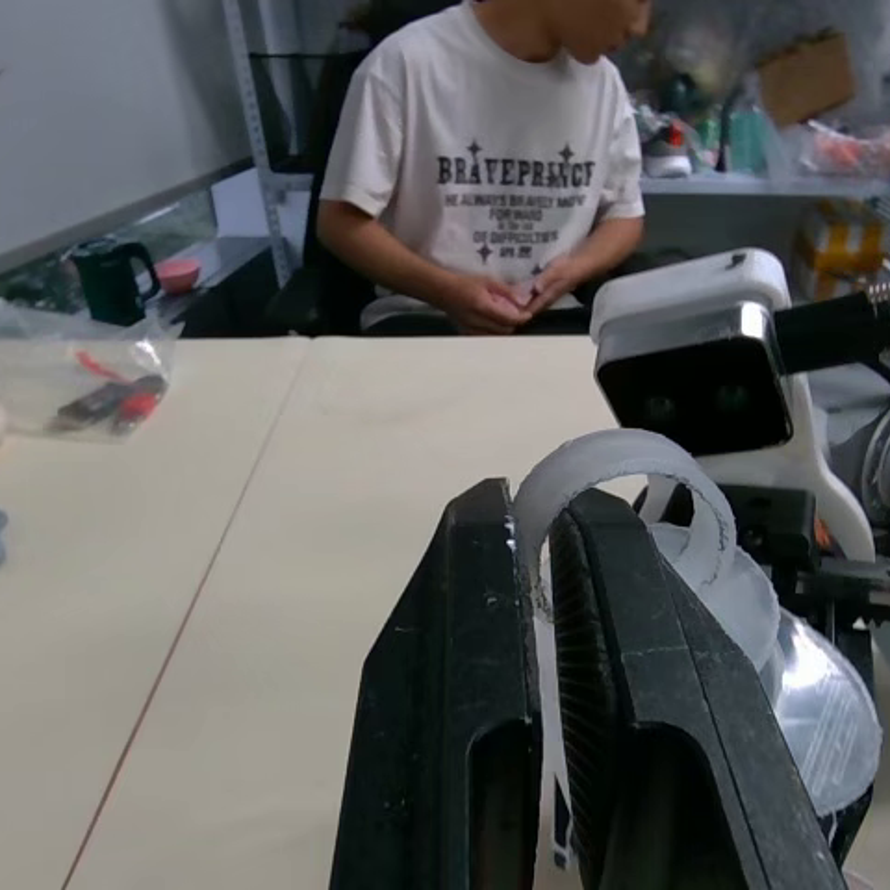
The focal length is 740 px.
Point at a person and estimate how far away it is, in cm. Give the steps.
Position in the image: (488, 167)
Edges: (326, 161), (639, 169)
Size in the image = sqrt((639 - 326)^2 + (169 - 161)^2) = 313 px
Actual size: about 45.8 cm
Distance from the camera = focal length * actual size / size in the image = 740 * 45.8 / 313 = 108.3 cm
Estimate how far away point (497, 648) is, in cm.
6.4
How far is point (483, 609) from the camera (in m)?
0.068
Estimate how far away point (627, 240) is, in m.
1.116
